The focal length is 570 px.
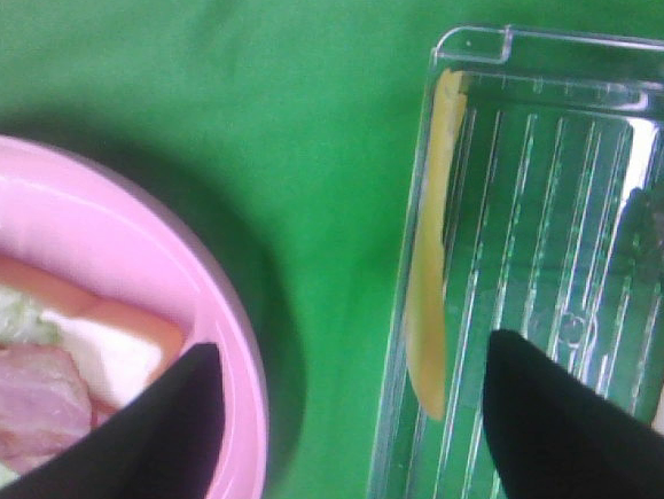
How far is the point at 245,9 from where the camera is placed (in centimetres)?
21.2

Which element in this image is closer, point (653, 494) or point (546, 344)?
point (653, 494)

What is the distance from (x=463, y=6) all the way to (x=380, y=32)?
0.031m

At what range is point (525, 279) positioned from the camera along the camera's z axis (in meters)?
0.217

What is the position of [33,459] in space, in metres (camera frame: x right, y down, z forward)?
(-0.111, 0.078, 0.222)

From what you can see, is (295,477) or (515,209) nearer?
(515,209)

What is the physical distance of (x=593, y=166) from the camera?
0.206m

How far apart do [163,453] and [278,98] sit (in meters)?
0.157

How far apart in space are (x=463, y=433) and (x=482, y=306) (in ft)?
0.174

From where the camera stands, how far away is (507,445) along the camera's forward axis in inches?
4.19

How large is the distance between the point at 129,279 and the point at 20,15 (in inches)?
4.36

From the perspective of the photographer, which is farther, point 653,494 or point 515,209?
point 515,209

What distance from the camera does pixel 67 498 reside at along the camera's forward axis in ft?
0.222

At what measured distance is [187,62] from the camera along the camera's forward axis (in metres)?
0.219

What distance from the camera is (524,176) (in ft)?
0.691

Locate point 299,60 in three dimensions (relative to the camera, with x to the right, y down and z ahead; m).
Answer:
(-0.012, -0.071, 0.213)

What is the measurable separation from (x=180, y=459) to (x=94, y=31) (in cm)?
18.6

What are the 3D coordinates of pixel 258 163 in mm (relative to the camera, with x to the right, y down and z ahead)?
(-29, -34, 223)

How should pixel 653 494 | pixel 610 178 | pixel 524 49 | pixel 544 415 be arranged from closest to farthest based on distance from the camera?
pixel 653 494 → pixel 544 415 → pixel 524 49 → pixel 610 178

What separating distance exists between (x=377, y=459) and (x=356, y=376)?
1.44 inches

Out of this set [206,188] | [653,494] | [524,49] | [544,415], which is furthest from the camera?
[206,188]

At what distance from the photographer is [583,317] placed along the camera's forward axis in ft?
0.712

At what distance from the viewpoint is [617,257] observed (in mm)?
211
